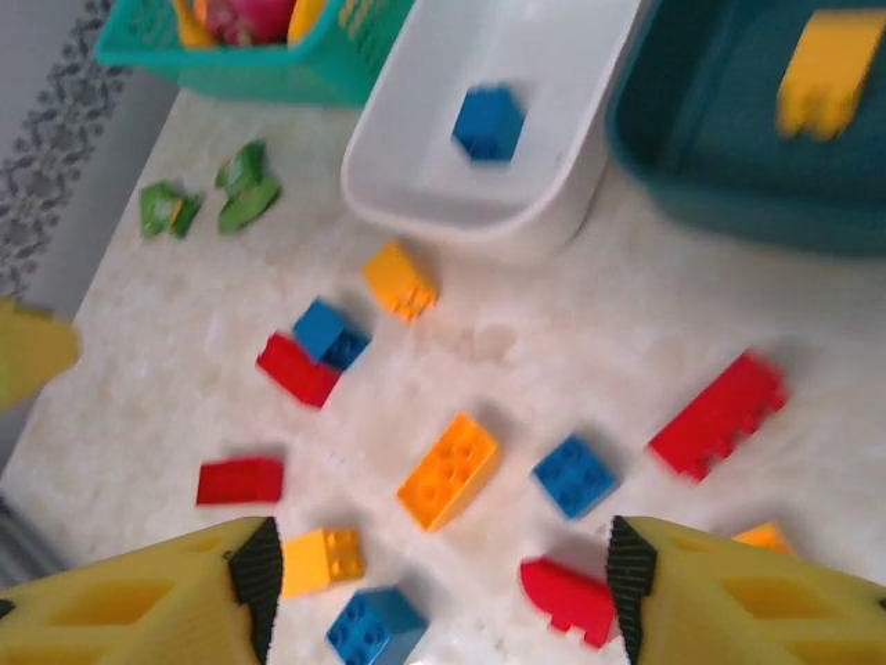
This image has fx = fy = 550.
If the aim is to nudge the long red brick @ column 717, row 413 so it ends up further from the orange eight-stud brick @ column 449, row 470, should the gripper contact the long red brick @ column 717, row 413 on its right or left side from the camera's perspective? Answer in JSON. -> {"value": "left"}
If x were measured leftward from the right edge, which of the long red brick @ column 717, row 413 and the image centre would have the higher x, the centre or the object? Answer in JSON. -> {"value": "the centre"}
